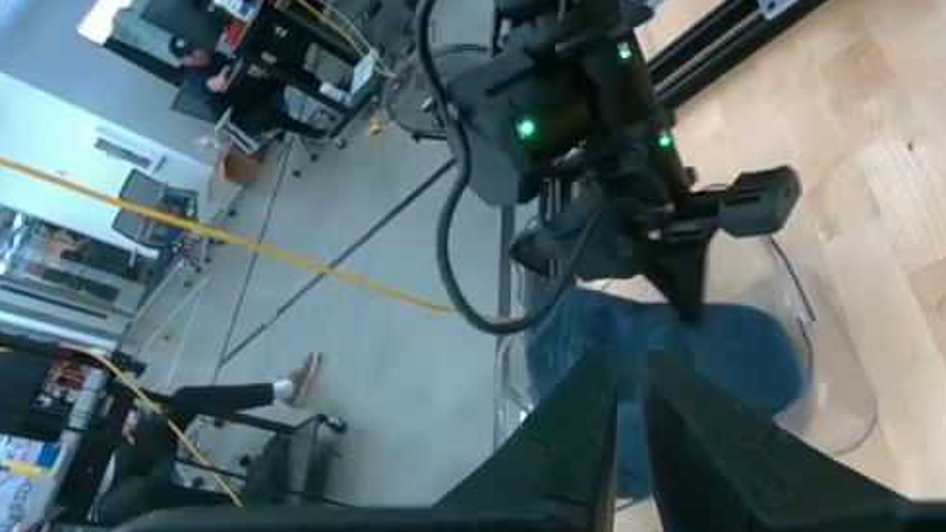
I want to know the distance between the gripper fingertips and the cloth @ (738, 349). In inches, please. approximately 12.7 inches
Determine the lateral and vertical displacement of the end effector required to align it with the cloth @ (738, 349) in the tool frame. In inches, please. right 4.2 inches, down 5.6 inches
